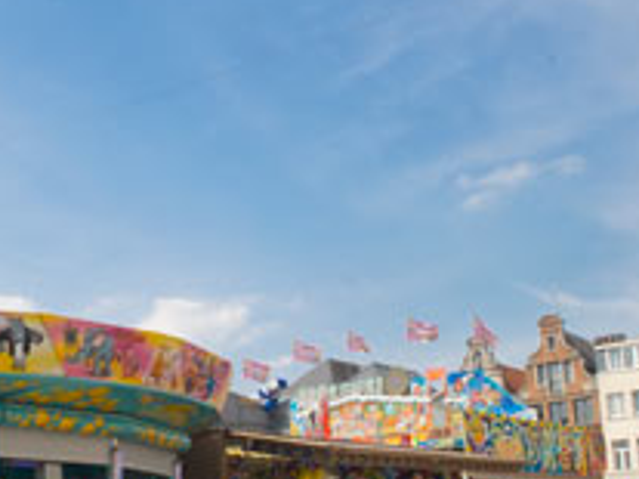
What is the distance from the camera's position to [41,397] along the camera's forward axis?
1465 cm

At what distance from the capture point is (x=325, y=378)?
214 feet

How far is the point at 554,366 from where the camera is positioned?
218ft

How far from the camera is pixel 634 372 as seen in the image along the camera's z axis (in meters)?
62.8

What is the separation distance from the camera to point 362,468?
2195cm

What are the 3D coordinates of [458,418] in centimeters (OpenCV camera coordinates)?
(314, 408, 2709)

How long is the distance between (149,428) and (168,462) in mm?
1137

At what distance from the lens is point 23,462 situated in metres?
15.6

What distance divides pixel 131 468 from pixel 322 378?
49.4 m

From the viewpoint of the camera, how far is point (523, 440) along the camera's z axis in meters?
29.1

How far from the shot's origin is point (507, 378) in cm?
6602

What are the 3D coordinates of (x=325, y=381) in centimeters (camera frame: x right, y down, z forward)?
(27, 779, 6489)

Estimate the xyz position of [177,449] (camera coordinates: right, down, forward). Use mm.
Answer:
(-2100, 3075, 17281)

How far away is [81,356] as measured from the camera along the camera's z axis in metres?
14.7

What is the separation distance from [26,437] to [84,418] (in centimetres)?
82
